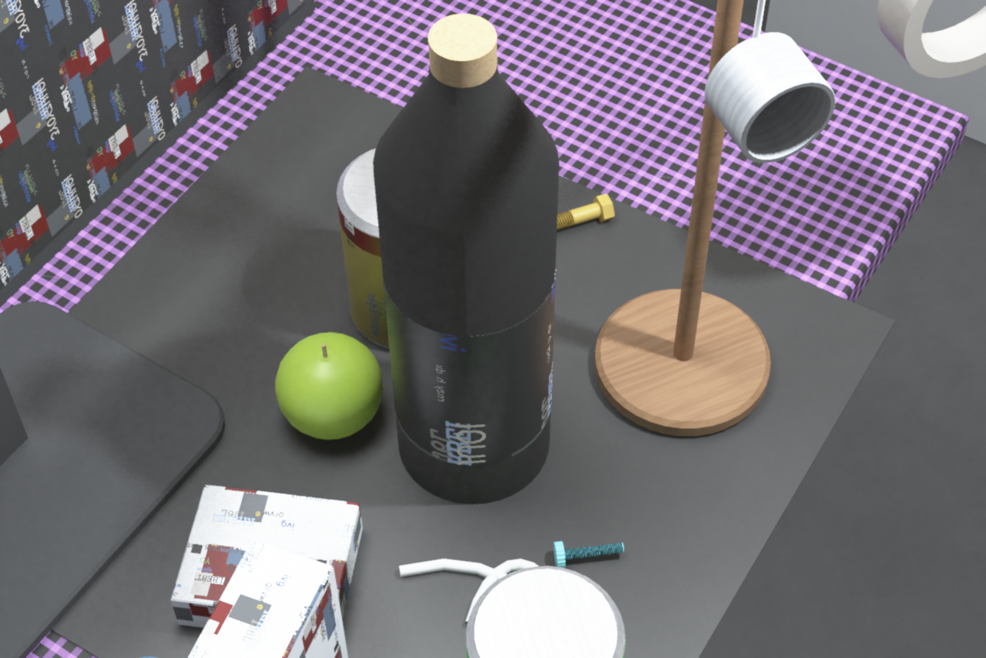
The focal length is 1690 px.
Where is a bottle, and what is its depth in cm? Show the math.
Location: (469, 272)
Edge pixels: (381, 259), (555, 259)
Size in pixels = 555 - 381 = 174 px
Actual size ≈ 8.5 cm
Distance from the camera = focal length × actual size / size in pixels = 1690 × 8.5 / 174 = 82.6 cm
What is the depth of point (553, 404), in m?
1.00
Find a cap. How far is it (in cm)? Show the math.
Location: (759, 85)
Edge pixels: (726, 129), (812, 65)
Size in pixels = √((812 - 726)² + (129 - 65)²) = 107 px
Actual size ≈ 4.0 cm
Distance from the camera = focal length × actual size / size in pixels = 1690 × 4.0 / 107 = 63.2 cm
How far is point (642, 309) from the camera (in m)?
1.02
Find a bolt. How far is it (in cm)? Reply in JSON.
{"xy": [588, 213], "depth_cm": 107.5}
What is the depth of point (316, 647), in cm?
73.7
